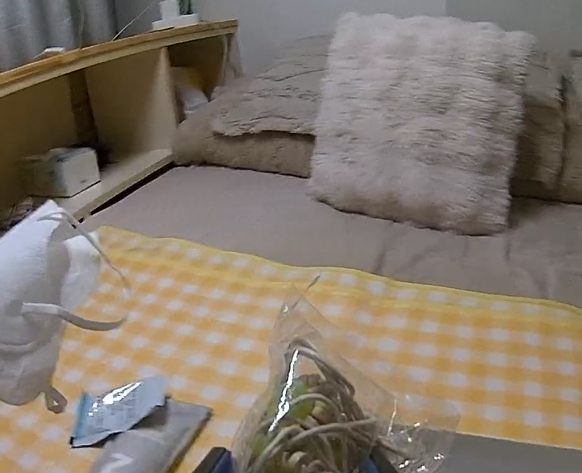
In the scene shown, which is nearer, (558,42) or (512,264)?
(512,264)

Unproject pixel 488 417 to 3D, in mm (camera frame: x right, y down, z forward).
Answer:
(180, 157, 392)

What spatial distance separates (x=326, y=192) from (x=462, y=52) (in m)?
0.34

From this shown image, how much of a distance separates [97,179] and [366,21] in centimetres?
60.6

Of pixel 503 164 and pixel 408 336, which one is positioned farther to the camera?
pixel 503 164

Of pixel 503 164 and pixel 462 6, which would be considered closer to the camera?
pixel 503 164

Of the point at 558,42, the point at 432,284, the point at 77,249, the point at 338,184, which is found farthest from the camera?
the point at 558,42

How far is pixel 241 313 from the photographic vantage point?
577 mm

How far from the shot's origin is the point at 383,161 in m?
0.76

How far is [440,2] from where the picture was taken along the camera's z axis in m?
1.07

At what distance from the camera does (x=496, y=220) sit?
27.77 inches

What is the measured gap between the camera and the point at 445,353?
18.82 inches

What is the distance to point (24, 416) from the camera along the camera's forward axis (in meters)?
0.42

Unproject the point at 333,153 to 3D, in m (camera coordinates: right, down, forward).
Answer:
(0.072, -0.144, 0.829)

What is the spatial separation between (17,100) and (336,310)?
32.91 inches

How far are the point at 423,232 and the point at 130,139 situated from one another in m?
0.75

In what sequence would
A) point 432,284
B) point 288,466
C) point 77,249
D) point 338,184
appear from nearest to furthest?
point 288,466
point 77,249
point 432,284
point 338,184

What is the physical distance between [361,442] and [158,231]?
692 millimetres

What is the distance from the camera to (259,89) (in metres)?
0.99

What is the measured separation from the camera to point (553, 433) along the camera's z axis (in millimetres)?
362

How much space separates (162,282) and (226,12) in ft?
3.13

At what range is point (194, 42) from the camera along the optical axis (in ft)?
4.12

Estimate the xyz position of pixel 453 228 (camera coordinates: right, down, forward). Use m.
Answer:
(0.248, -0.019, 0.720)
